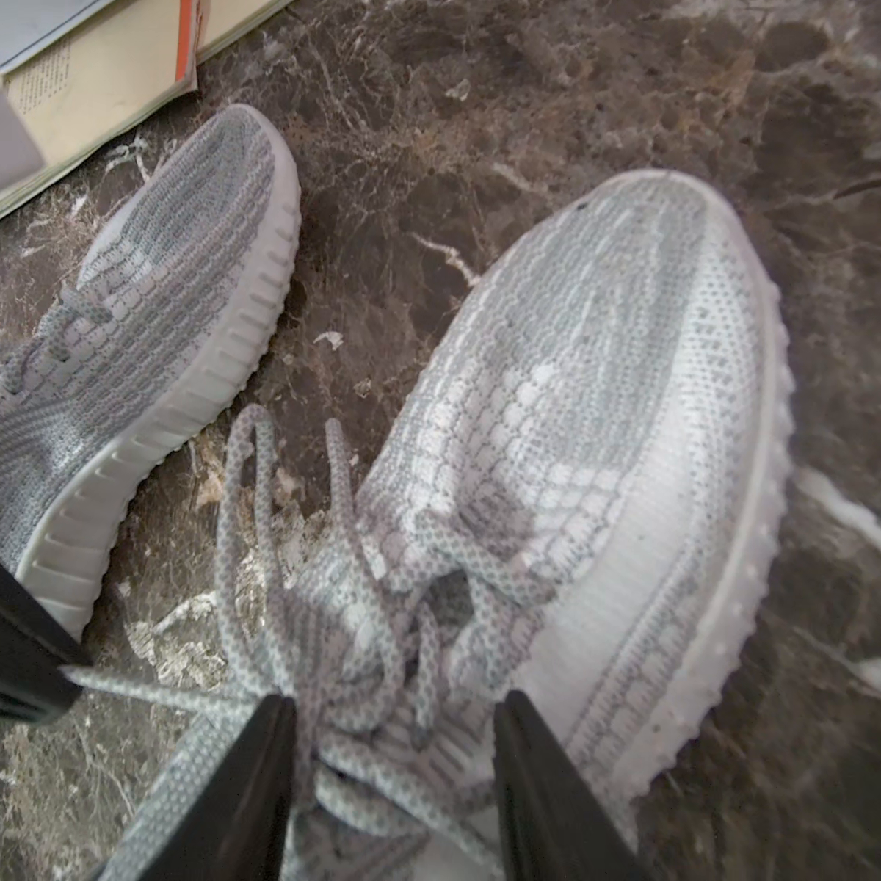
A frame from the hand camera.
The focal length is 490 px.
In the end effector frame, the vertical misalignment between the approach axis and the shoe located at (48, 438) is 0.010 m up.
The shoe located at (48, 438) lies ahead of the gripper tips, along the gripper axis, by 0.094 m.
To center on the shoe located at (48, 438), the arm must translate left.
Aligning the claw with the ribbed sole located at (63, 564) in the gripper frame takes 0.123 m left and 0.033 m down.
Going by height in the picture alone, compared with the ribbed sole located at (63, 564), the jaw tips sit lower.
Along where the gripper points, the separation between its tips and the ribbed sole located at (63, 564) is 0.082 m.
